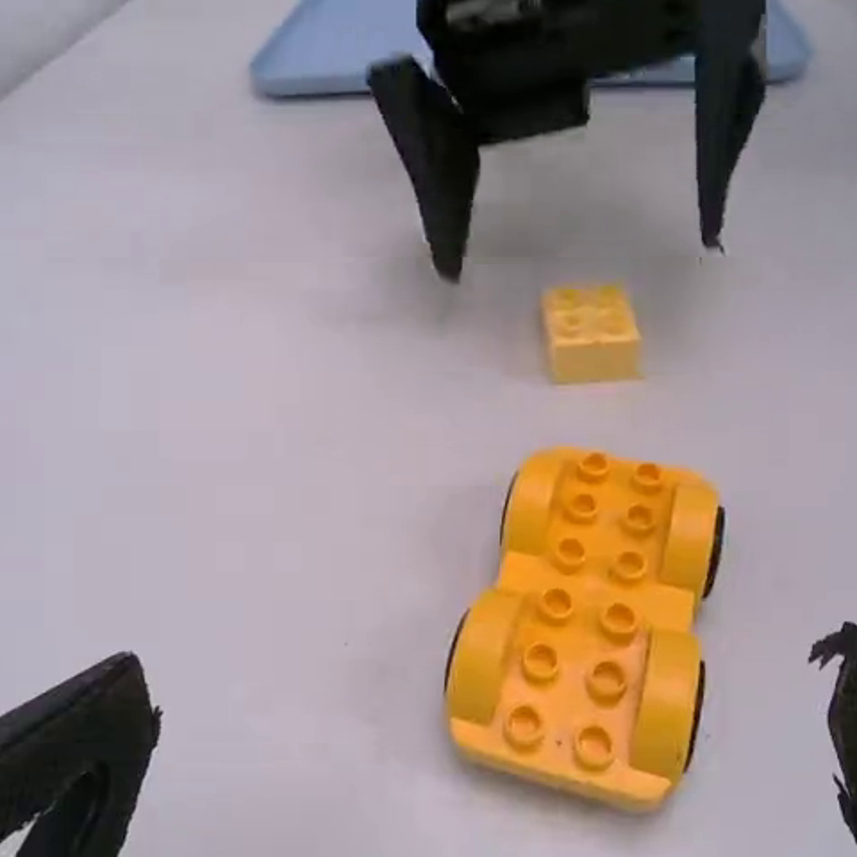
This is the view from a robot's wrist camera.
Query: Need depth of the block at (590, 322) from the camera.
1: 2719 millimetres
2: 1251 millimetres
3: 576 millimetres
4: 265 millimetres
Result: 4
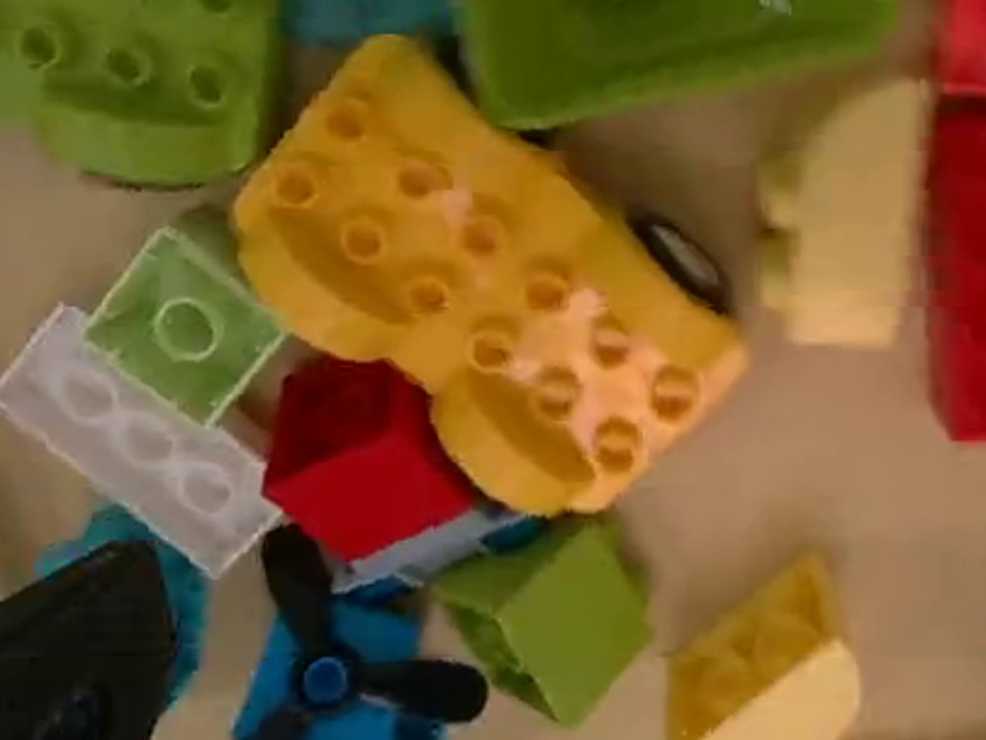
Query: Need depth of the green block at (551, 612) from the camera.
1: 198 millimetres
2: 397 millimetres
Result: 1
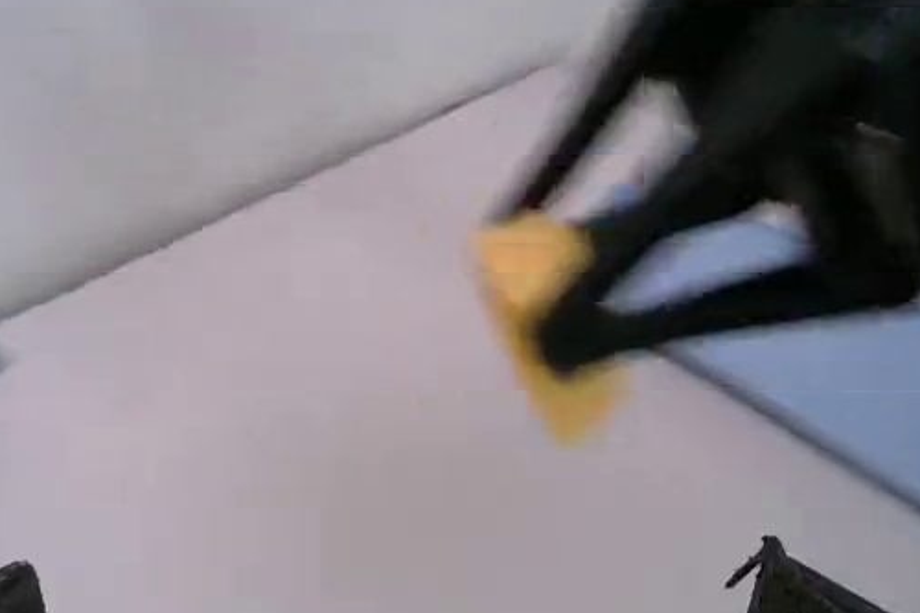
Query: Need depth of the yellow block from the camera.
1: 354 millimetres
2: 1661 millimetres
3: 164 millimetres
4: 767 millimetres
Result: 3
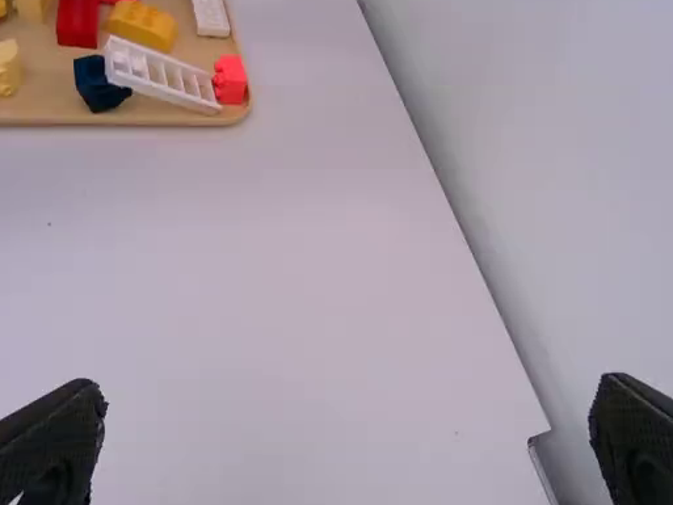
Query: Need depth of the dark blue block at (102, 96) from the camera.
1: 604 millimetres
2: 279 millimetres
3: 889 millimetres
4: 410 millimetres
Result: 4
